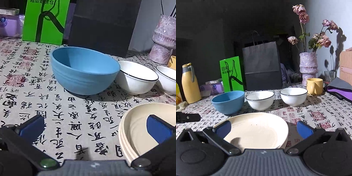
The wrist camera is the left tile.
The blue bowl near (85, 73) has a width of 5.0 inches.
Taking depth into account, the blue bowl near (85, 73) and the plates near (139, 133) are 5.4 inches apart.
